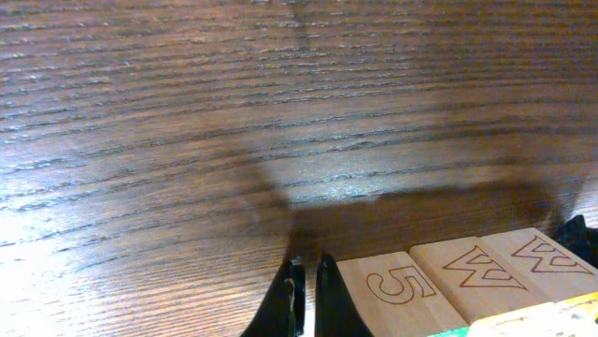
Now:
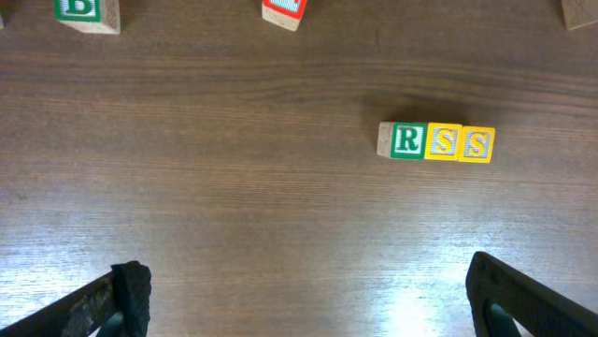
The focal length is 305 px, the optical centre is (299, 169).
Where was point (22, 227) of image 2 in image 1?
out of view
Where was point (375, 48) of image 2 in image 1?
[281, 56]
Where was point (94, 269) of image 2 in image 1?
out of view
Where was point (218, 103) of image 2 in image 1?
out of view
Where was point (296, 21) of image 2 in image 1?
out of view
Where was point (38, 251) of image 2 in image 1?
out of view
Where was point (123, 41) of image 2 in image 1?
out of view
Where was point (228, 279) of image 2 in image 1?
out of view
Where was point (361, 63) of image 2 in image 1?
[233, 118]
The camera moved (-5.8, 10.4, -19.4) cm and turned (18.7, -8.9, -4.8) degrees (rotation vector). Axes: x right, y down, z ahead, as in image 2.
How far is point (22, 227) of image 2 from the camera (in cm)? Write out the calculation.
In image 1: out of view, so can't triangulate
Depth by eye ≈ 26.0 cm
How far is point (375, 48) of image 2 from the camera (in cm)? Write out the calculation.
In image 1: (281, 56)
Lens distortion: small
With the camera's turn undone = (281, 56) rotated by (-18.7, 8.9, 4.8) degrees = (333, 161)
Disparity in y = 161 - 48 = 113 px
Pixels from centre = 161 - 169 = -8 px
Depth = (focal length × move down - pixels from centre × move ahead) / disparity = (305 × 10.4 - (-8) × (-19.4)) / 113 = (3172 - 155.2) / 113 = 3016.8 / 113 = 26.7 cm
